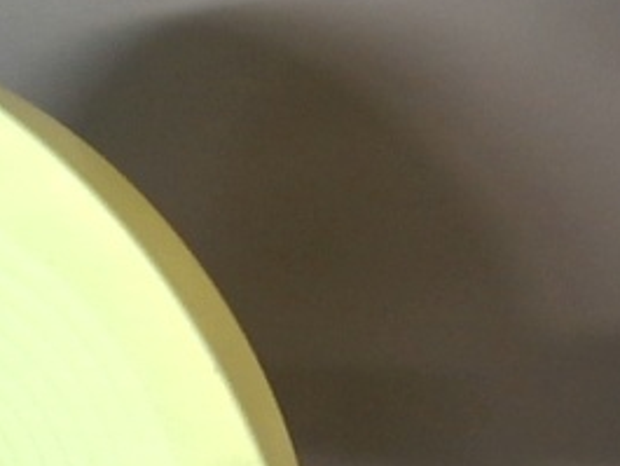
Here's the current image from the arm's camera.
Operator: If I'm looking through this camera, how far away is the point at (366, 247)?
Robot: 22.8 cm
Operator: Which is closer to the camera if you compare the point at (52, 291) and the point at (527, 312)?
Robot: the point at (52, 291)
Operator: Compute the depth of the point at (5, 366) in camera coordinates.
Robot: 17.6 cm
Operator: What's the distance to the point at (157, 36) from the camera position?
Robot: 22.9 cm
